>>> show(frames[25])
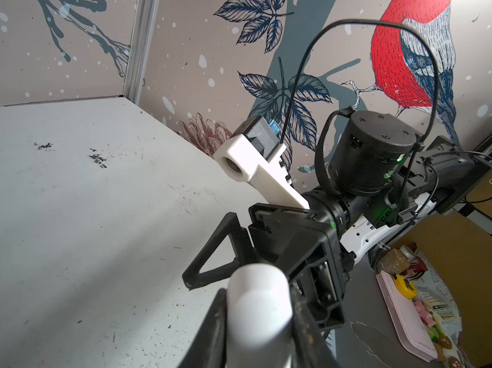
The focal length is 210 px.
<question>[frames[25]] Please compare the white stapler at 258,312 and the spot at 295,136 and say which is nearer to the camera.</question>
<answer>the white stapler at 258,312</answer>
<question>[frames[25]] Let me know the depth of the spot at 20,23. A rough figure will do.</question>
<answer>~0.45 meters</answer>
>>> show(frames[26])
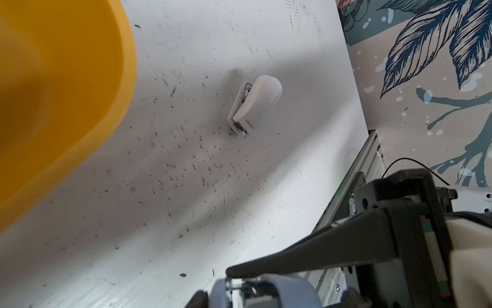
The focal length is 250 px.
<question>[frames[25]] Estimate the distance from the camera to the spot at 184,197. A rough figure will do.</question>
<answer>~0.53 meters</answer>
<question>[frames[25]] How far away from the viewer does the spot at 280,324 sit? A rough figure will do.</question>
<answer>~0.07 meters</answer>
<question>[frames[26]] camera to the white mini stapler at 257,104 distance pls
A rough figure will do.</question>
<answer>~0.23 meters</answer>
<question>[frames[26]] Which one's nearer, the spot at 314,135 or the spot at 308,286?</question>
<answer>the spot at 308,286</answer>
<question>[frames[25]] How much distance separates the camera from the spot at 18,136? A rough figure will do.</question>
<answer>~0.44 meters</answer>
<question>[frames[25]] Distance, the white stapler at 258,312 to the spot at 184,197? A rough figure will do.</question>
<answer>~0.48 meters</answer>
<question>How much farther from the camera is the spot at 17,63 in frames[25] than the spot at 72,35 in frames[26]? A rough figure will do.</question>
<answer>0.36 meters</answer>
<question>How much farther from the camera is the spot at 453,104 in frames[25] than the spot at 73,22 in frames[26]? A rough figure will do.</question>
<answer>0.37 meters</answer>
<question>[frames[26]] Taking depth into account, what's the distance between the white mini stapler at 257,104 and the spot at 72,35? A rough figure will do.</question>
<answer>~0.14 meters</answer>
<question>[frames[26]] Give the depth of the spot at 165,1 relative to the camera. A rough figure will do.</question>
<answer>~0.21 meters</answer>
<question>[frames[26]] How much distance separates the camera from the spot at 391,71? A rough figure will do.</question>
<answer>~0.57 meters</answer>
